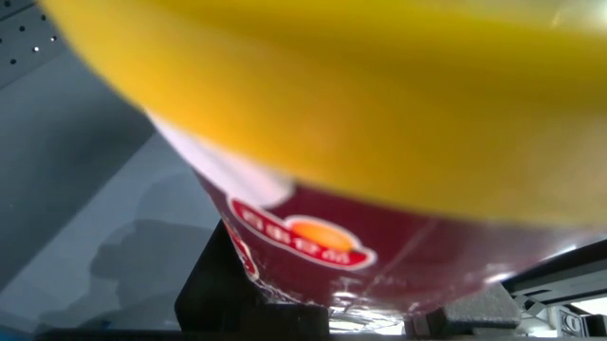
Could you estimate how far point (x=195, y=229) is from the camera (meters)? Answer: Maybe 0.272 m.
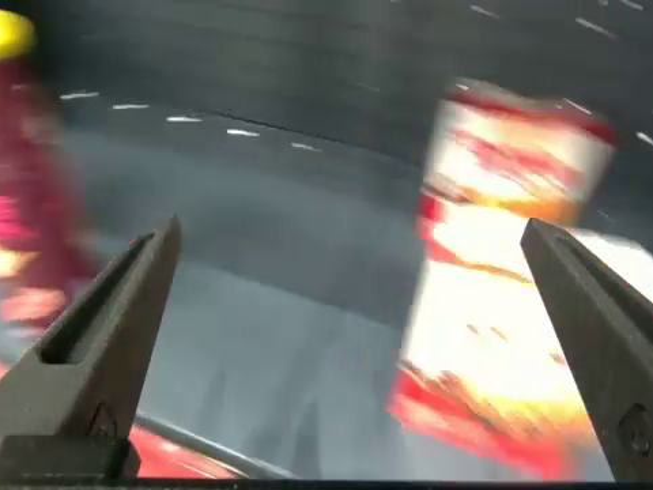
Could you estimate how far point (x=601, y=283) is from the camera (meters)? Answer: Maybe 0.097 m.
